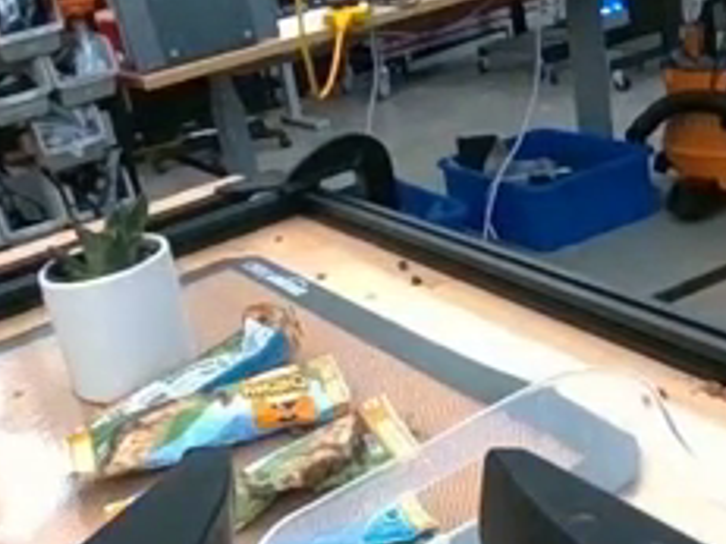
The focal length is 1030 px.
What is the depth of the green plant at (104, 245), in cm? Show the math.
True span ≈ 5.4 cm
Edges: (58, 267), (143, 228)
Span in the image = √((143 - 58)² + (267 - 228)²) = 94 px
Distance from the camera = focal length · true span / span in the image = 1030 · 5.4 / 94 = 59.2 cm
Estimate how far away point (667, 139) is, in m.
2.80
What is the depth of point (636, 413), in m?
0.43
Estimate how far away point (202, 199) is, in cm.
83.3
